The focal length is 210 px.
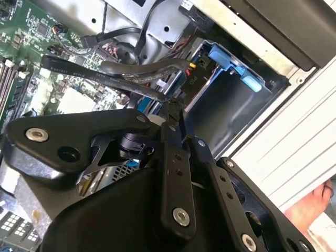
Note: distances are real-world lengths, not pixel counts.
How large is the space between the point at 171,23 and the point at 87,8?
0.147 metres

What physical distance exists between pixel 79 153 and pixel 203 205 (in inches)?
1.96

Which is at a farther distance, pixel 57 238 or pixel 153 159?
pixel 153 159

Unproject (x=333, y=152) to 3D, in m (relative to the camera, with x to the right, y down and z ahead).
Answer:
(0.289, 0.046, 0.358)

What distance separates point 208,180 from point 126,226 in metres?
0.042

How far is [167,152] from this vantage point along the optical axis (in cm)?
9.1

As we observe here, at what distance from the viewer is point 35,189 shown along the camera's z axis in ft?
0.207

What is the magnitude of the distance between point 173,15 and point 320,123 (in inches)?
11.75

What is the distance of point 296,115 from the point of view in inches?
13.00

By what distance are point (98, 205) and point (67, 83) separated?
284 mm

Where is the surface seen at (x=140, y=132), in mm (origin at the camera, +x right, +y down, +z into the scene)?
(-13, 4, 105)

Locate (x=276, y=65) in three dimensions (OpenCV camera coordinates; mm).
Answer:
(74, -41, 139)

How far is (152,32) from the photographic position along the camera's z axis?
198 millimetres

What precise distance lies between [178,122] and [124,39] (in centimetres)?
19.4

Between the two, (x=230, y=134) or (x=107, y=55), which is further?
(x=107, y=55)

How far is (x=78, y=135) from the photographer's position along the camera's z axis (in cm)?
7.7

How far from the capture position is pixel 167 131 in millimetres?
114

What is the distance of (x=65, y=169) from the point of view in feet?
0.209

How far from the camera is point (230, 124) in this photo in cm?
20.1

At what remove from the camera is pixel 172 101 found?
150 millimetres

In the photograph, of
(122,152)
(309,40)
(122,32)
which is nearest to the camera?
(122,152)

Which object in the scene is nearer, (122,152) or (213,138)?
(122,152)

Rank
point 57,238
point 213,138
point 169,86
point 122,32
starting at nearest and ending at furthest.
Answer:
point 57,238 → point 169,86 → point 213,138 → point 122,32
